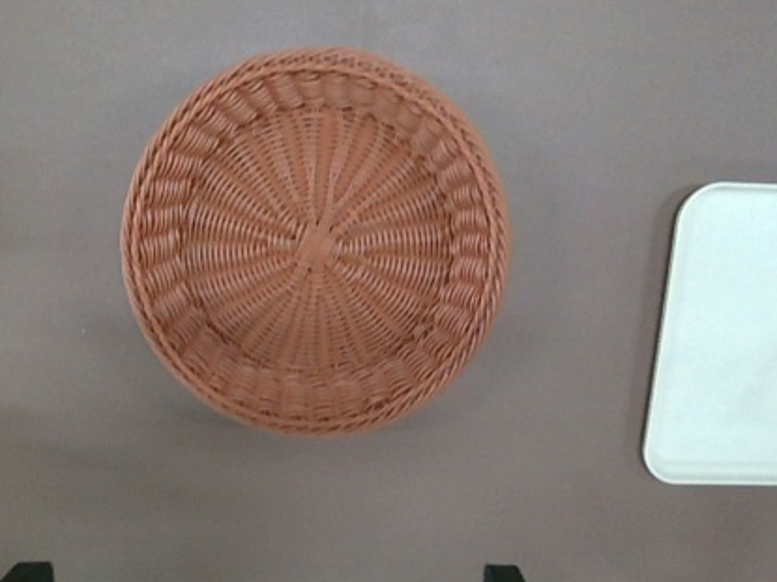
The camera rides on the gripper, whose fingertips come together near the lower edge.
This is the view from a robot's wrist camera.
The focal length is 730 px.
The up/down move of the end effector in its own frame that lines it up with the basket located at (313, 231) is 7.1 cm up.
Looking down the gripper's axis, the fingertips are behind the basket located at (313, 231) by 44.0 cm.
